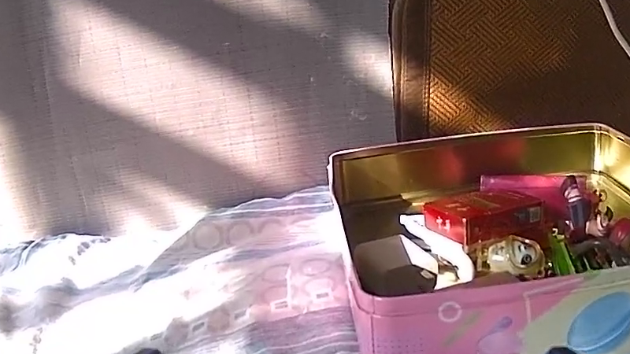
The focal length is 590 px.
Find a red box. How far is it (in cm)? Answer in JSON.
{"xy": [472, 218], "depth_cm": 43.8}
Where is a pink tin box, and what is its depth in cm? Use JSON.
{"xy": [454, 338], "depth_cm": 32.4}
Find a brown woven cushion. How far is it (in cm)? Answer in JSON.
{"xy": [494, 44], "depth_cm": 59.7}
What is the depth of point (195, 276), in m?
0.50
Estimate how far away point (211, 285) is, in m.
0.49
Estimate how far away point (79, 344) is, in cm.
40.7
